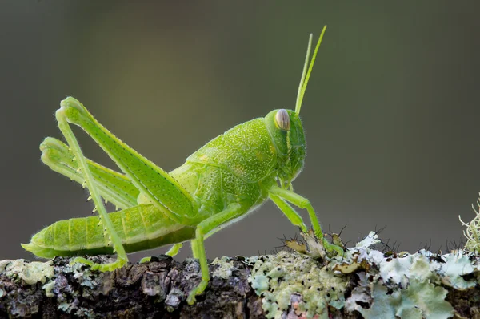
The camera is separated from the green grasshopper by 6.9 centimeters.
